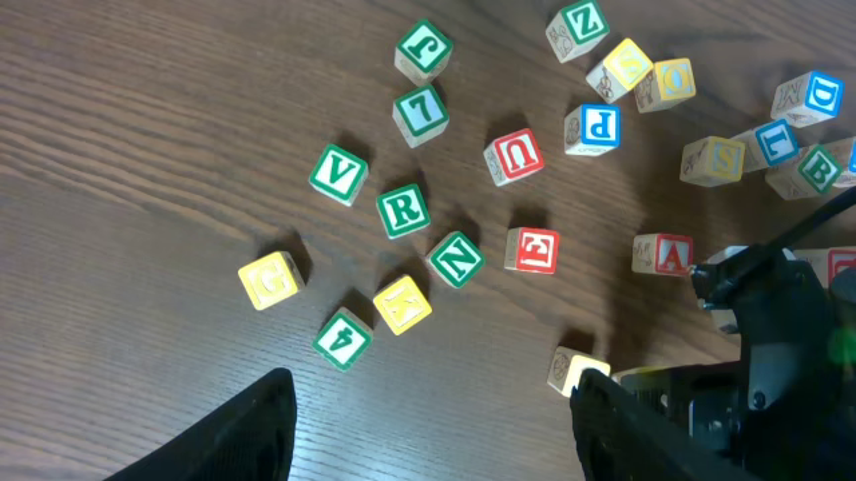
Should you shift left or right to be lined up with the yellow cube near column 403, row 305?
left

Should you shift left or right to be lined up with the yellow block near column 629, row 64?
right

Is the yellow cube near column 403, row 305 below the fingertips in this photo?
no

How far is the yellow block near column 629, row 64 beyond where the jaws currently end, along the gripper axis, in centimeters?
27.4

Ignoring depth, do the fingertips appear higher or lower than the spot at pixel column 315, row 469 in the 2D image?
higher

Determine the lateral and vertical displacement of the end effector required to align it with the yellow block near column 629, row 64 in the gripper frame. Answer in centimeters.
14.7 right and 4.9 up

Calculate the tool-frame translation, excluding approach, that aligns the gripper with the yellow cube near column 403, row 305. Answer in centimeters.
1.8 left and 9.6 down

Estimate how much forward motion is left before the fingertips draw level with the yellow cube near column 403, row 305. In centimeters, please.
17.4

